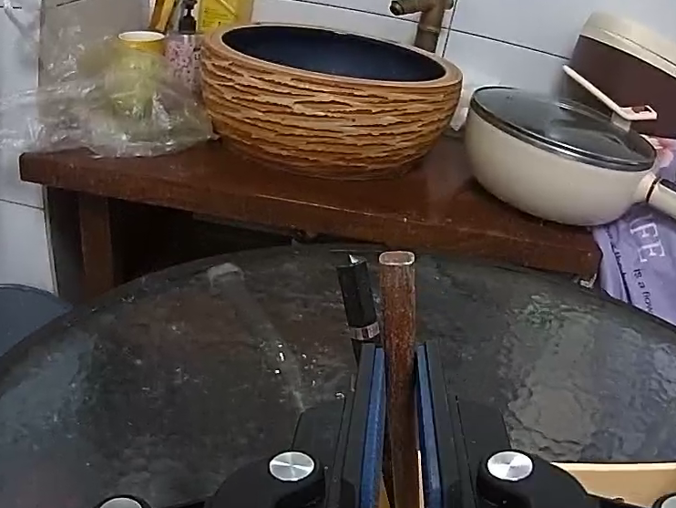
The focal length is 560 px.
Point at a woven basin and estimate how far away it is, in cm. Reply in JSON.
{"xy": [311, 100], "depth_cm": 64.6}
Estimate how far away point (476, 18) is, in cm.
103.2
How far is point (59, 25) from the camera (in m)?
0.621
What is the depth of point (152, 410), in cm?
34.7
